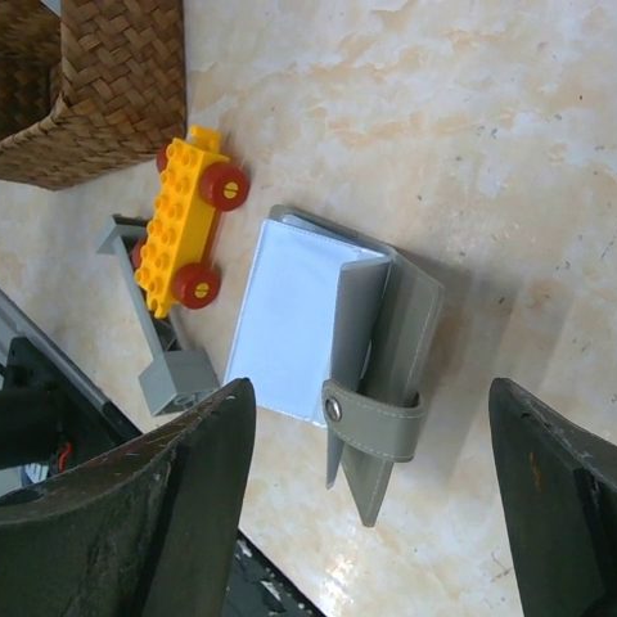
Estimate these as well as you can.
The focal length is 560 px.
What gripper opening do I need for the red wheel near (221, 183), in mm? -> Approximately 29mm.
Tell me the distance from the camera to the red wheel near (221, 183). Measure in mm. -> Approximately 318mm.
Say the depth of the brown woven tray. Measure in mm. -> Approximately 467mm.
